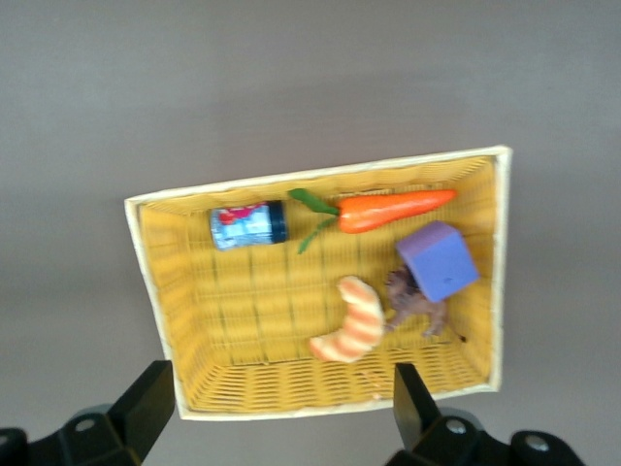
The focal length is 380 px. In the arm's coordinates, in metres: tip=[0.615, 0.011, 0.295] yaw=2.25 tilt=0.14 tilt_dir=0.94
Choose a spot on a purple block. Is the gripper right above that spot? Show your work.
Purple block: pixel (439, 259)
Where the gripper would land: (291, 222)
Offset right in the picture ≈ 0.158 m
Offset up in the picture ≈ -0.031 m
Picture right, in the arm's axes = (cos(yaw), sin(yaw)) = (cos(2.25), sin(2.25)) = (-0.628, 0.778)
Picture up, in the arm's axes = (-sin(yaw), cos(yaw)) = (-0.778, -0.628)
Move = offset right × picture right + offset up × picture up = 0.158 × (-0.628, 0.778) + (-0.031) × (-0.778, -0.628) = (-0.075, 0.142) m
New position = tip + move = (0.615, 0.011) + (-0.075, 0.142) = (0.540, 0.153) m
Length of the move = √((-0.075)² + 0.142²) = 0.161 m
Lined up (within 0.02 m)? 0.161 ≥ 0.02, so no
